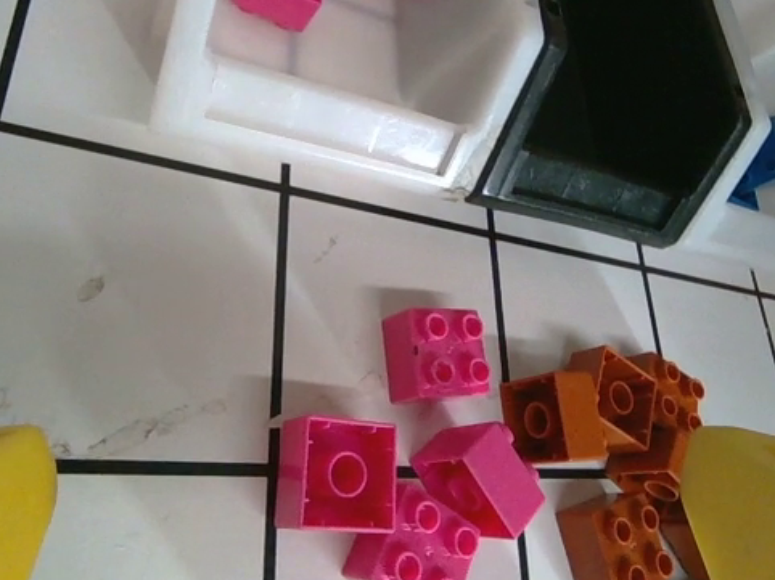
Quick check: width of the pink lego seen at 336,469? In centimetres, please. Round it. Around 3 cm across.
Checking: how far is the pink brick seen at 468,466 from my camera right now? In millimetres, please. Estimated at 201 mm.
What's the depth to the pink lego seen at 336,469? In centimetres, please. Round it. Close to 19 cm.
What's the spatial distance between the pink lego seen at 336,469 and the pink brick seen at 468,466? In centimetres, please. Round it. Roughly 4 cm in a straight line.
